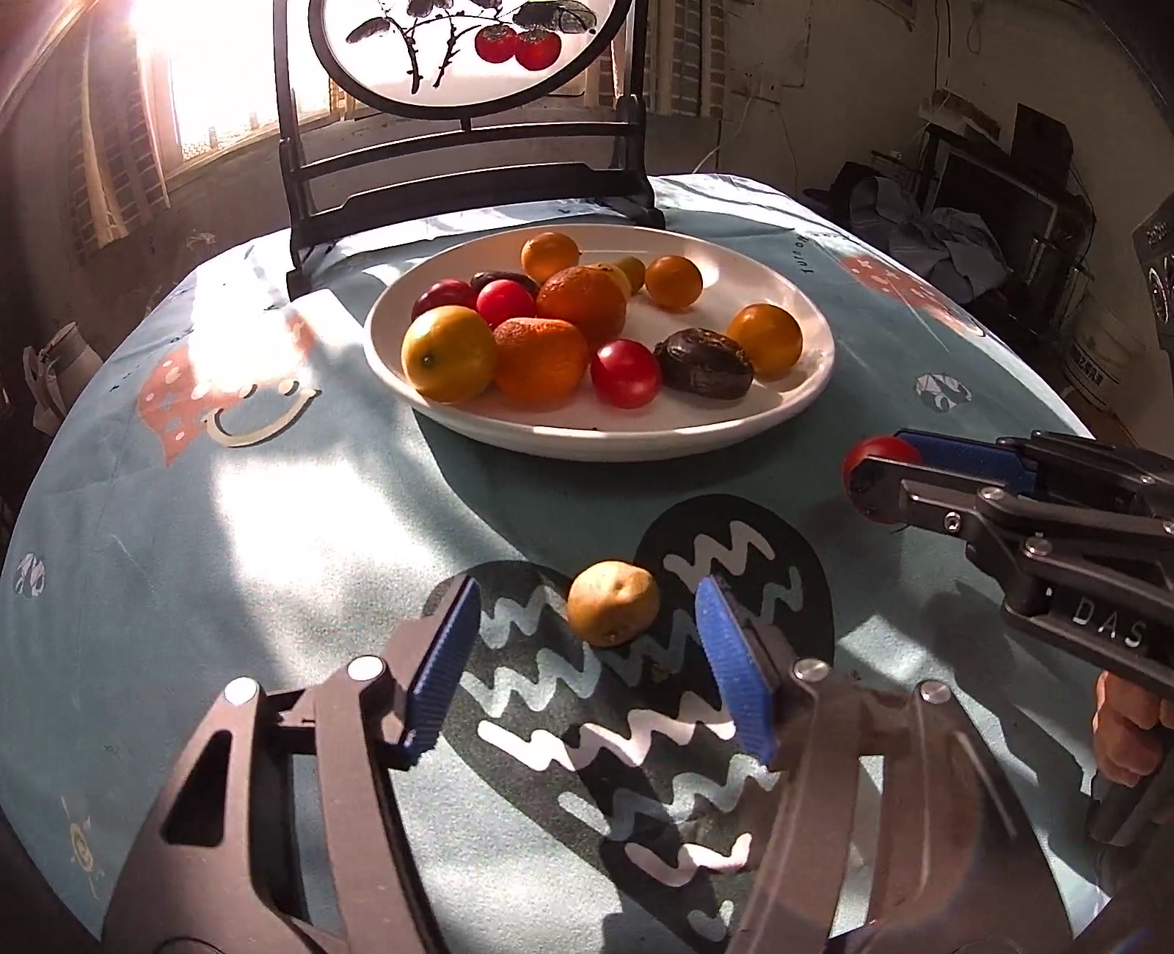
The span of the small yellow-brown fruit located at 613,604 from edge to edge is 2.9 centimeters.
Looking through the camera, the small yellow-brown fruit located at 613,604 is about 12.6 centimeters away.
